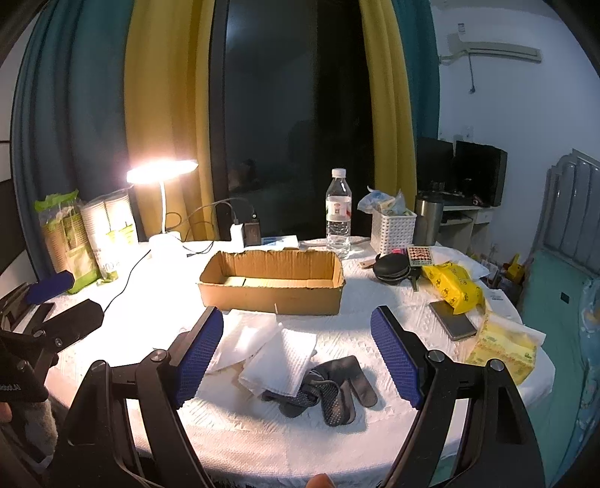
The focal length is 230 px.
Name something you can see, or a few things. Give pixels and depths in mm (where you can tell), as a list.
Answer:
- tissue pack [501, 349]
- water bottle [338, 214]
- bed [563, 300]
- phone [452, 321]: 339 mm
- yellow packet [452, 287]: 376 mm
- white basket [393, 231]: 557 mm

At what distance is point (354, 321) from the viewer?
0.382 metres

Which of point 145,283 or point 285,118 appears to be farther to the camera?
point 285,118

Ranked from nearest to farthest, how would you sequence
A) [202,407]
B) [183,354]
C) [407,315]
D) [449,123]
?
[183,354] < [202,407] < [407,315] < [449,123]

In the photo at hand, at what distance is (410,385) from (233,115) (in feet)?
3.305

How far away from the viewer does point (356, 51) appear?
866 millimetres

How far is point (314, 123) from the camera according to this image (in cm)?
96.7

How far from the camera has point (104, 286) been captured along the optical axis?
1.425 feet

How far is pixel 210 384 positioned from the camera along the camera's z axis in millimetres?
263

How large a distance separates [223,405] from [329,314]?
9.33 inches

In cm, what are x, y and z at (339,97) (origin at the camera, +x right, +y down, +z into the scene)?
(19.3, -70.8, 95.3)

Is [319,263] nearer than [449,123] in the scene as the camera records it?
Yes

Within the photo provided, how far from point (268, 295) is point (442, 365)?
1.091 ft

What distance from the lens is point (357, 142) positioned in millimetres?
1071

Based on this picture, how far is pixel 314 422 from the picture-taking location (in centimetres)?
21.8

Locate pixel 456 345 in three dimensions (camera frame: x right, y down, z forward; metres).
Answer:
(0.264, 0.169, 0.295)

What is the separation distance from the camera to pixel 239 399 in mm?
245

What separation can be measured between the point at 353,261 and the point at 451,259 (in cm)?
25.0
